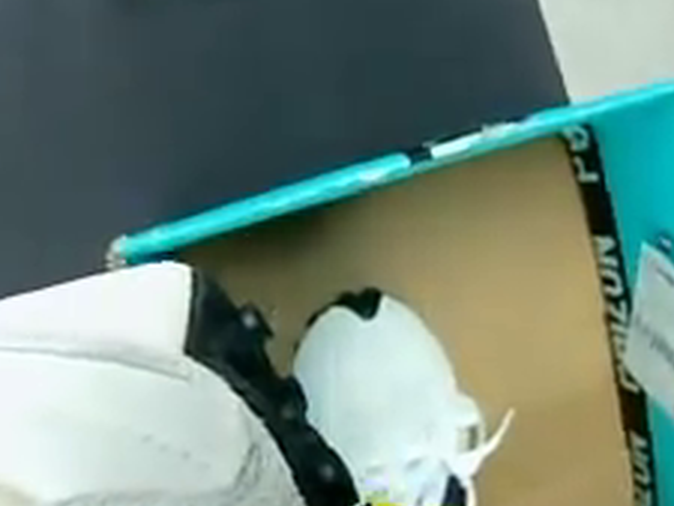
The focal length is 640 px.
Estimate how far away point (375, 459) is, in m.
0.327
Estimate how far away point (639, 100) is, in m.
0.255
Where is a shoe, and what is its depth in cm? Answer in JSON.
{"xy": [387, 405], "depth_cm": 33.7}
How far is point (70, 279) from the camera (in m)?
0.374
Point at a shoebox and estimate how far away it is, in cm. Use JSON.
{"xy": [567, 250], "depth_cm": 41.5}
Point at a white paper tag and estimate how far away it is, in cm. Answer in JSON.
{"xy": [672, 315], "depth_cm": 34.1}
